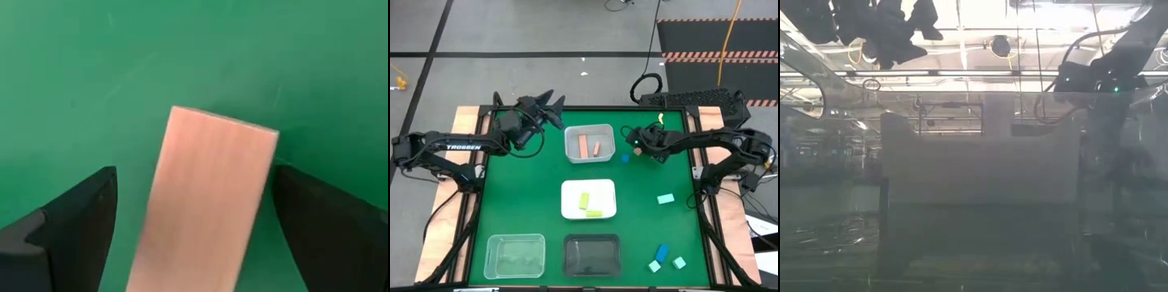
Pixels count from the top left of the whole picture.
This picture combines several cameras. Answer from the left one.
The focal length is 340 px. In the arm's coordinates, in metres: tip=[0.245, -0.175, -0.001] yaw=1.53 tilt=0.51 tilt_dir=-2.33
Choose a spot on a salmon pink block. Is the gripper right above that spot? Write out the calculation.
Salmon pink block: at (207, 204)
Spot straight below the gripper: (194, 180)
Error right in the picture ≈ 0.010 m
Error up in the picture ≈ -0.002 m
Picture right, in the arm's axes = (cos(yaw), sin(yaw)) = (cos(1.53), sin(1.53)) = (0.041, 0.999)
Picture up, in the arm's axes = (-sin(yaw), cos(yaw)) = (-0.999, 0.041)
Move = error right × picture right + error up × picture up = 0.010 × (0.041, 0.999) + (-0.002) × (-0.999, 0.041) = (0.002, 0.010) m
New position = tip + move = (0.245, -0.175) + (0.002, 0.010) = (0.247, -0.165) m
Distance to move = √(0.002² + 0.010²) = 0.010 m
Lined up (within 0.02 m)? 0.010 < 0.02, so yes
